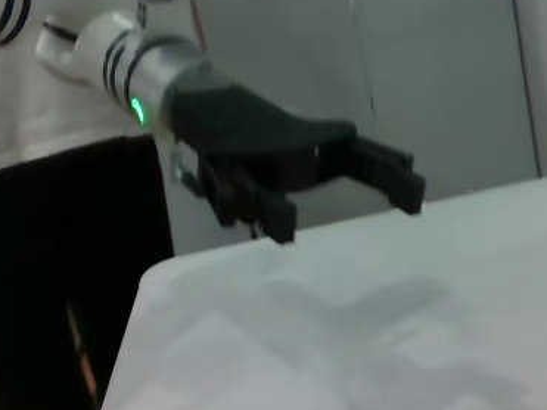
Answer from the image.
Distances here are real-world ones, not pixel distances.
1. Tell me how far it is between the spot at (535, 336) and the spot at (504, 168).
It's about 1218 mm.
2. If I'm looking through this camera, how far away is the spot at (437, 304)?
Estimated at 603 mm.
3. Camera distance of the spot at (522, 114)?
Around 1676 mm.
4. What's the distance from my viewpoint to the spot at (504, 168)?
Depth: 1712 mm.
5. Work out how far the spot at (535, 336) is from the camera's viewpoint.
It's about 539 mm away.
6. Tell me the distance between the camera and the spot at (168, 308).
About 680 mm.
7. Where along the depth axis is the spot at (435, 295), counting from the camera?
It's roughly 616 mm from the lens.
